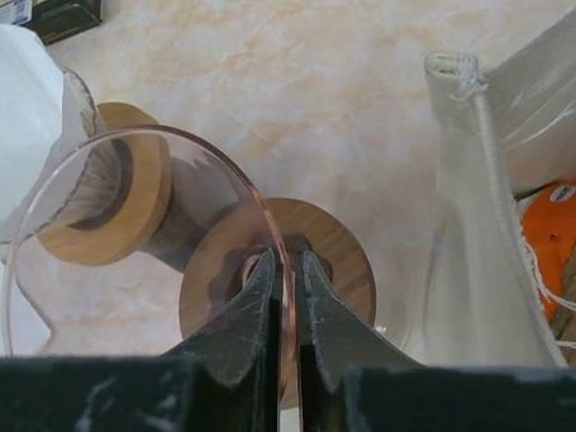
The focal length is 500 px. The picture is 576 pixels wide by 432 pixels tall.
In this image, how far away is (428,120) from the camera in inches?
14.86

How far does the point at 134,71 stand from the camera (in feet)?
1.666

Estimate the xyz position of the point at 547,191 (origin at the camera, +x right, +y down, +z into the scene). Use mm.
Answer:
(133, -12, 248)

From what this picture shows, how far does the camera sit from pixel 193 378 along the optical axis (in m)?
0.034

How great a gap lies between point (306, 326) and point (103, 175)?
12.7 cm

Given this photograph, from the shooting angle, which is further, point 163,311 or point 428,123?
point 428,123

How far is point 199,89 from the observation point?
0.470 m

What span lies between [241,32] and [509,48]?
0.241m

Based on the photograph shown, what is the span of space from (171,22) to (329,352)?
1.630 ft

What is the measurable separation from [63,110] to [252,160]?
225 mm

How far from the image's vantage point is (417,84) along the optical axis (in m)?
0.388

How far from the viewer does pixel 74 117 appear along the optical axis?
0.221 m

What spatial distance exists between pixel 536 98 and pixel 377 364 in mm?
90

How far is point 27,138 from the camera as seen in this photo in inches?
8.48

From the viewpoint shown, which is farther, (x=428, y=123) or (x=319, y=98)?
(x=319, y=98)

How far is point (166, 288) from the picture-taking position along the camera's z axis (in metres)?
0.202

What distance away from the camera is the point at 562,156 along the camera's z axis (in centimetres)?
22.1

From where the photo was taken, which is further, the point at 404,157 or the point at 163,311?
the point at 404,157

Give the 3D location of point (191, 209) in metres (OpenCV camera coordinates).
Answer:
(-0.037, -0.003, 0.192)

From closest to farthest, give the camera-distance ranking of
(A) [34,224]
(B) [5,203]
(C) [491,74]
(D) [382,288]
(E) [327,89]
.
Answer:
(C) [491,74], (A) [34,224], (B) [5,203], (D) [382,288], (E) [327,89]

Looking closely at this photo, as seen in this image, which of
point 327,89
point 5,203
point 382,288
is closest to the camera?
point 5,203

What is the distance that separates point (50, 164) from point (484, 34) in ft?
1.075

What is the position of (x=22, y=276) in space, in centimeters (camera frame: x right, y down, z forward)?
(-9.4, 2.2, 17.9)
